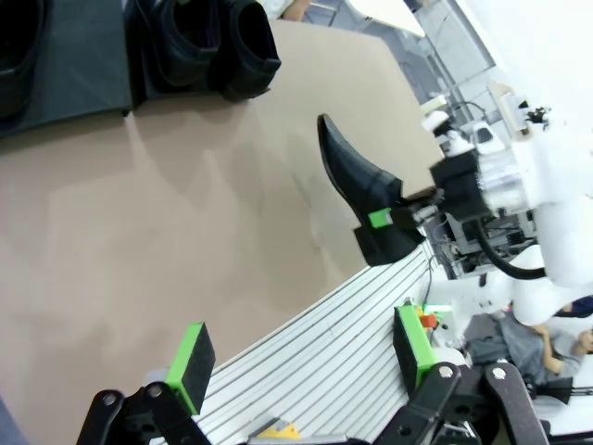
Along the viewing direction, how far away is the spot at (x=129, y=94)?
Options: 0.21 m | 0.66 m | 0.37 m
0.37 m
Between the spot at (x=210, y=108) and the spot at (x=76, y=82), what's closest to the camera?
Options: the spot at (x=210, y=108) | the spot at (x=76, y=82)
the spot at (x=76, y=82)
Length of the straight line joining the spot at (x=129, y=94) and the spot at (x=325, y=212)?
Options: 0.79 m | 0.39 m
0.39 m
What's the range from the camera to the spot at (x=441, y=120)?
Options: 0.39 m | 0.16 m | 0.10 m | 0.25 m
0.39 m
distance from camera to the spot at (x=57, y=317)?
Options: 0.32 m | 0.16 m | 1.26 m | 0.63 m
0.32 m
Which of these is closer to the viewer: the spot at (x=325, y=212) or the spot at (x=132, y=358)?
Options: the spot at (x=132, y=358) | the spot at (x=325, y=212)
the spot at (x=132, y=358)
